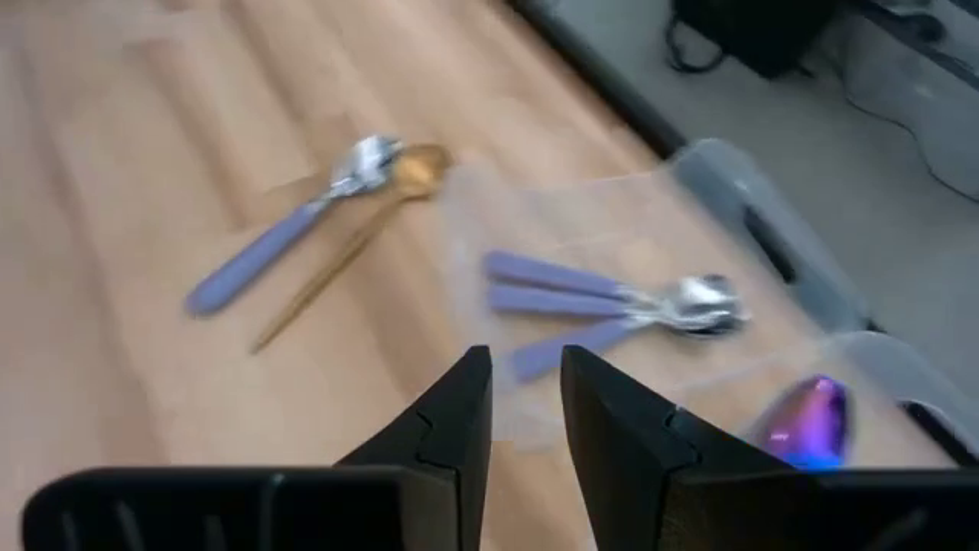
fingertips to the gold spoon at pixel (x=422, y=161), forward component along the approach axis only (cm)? 24.3 cm
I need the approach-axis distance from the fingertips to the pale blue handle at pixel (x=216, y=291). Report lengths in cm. 15.1 cm
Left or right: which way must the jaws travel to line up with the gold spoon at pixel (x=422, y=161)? left
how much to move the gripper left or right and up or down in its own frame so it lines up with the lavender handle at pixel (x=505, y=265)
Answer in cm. 0.1 cm to the right, 4.6 cm down
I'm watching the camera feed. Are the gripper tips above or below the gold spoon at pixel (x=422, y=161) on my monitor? below
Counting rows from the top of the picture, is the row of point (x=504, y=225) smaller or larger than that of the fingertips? smaller
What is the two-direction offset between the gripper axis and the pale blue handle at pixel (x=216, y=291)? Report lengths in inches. 6.2 in to the left, 1.8 in down
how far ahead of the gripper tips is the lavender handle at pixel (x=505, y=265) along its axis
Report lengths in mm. 197 mm
